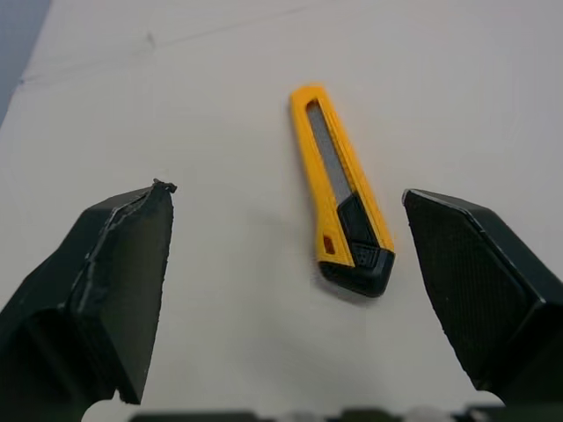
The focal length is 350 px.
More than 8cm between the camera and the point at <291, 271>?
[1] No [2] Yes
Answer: 2
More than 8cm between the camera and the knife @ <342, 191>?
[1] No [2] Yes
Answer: 2
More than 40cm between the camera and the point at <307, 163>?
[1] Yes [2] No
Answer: 2
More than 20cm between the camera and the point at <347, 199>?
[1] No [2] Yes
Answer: 1
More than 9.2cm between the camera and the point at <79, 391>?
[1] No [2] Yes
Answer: 1
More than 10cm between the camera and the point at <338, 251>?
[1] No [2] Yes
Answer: 2
